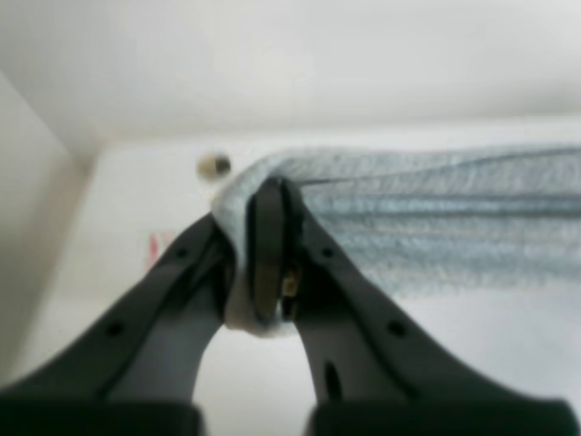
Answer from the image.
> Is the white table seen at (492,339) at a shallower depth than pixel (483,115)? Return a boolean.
True
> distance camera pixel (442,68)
Approximately 53.3 centimeters.
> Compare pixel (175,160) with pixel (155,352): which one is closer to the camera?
Pixel (155,352) sits closer.
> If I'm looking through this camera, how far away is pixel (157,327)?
Looks like 6.2 centimeters.
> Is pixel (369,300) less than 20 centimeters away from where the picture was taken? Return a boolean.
True
